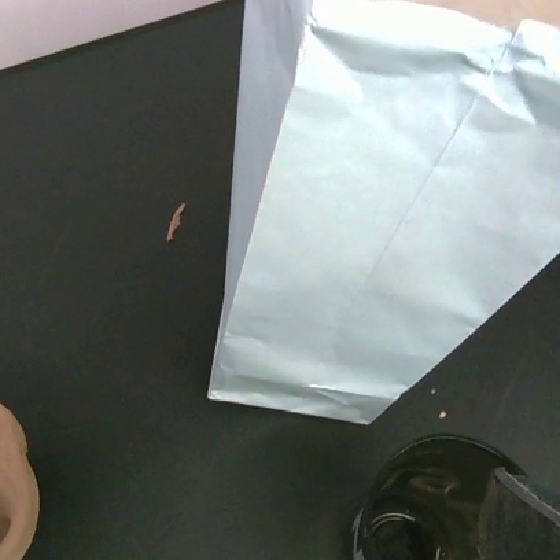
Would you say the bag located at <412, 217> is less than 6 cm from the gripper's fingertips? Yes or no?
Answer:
No.
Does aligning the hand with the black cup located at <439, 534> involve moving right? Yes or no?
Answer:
Yes.
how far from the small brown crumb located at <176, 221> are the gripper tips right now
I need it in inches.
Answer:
Around 14.3 in to the small brown crumb located at <176, 221>.
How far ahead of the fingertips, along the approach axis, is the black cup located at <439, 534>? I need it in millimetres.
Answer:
Still 160 mm.
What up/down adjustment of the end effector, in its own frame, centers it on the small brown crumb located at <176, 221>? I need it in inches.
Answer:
The gripper's vertical error to the small brown crumb located at <176, 221>, expressed in its own frame, is 1.9 in down.
